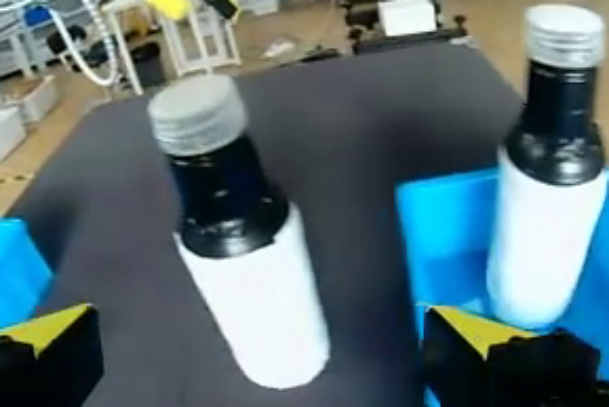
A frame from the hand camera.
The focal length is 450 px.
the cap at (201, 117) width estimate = 38 millimetres
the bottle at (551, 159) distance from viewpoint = 192 millimetres
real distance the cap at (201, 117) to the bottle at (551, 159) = 167 millimetres
